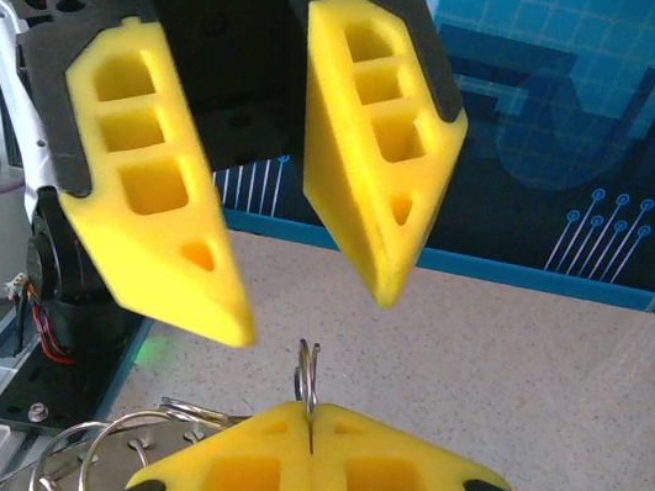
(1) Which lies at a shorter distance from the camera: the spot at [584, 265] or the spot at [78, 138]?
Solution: the spot at [78, 138]
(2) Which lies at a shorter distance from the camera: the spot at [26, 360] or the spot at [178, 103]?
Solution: the spot at [178, 103]
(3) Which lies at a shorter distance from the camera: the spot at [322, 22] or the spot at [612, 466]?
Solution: the spot at [322, 22]
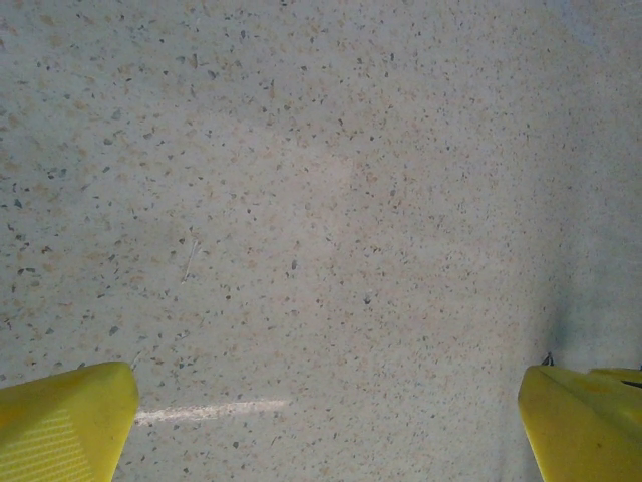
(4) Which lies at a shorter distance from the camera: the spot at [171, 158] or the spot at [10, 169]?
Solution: the spot at [10, 169]
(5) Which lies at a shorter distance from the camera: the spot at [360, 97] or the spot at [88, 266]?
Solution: the spot at [88, 266]
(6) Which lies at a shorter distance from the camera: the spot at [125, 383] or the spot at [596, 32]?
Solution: the spot at [125, 383]
